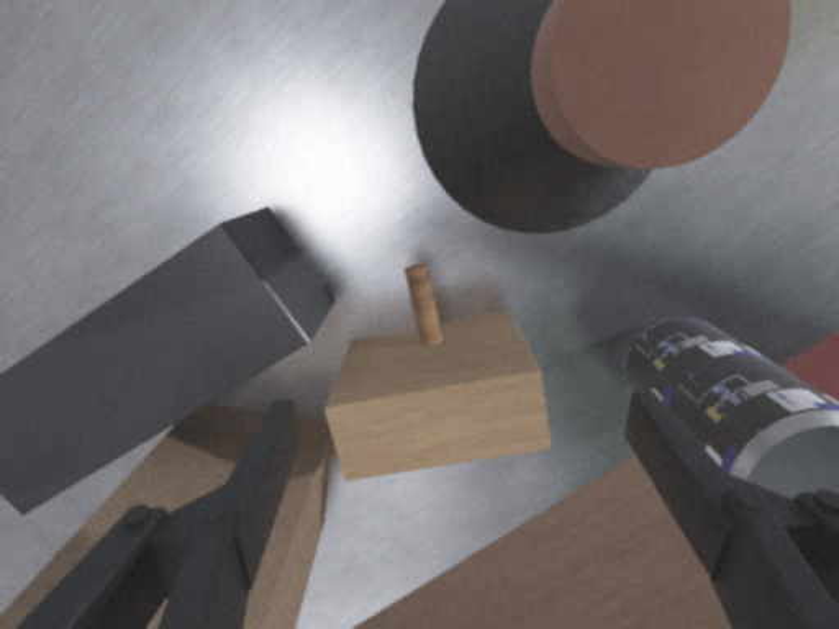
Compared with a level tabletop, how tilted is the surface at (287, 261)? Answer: 90 degrees.
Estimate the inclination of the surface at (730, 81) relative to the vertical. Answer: 90 degrees.
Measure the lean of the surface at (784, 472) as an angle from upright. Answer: 90 degrees.
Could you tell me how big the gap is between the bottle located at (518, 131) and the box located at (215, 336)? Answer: 3.7 inches.
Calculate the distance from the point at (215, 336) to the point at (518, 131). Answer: 7.5 inches.
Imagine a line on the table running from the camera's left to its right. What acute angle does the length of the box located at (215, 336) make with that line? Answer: 32 degrees.
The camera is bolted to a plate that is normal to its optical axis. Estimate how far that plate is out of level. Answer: 19 degrees.
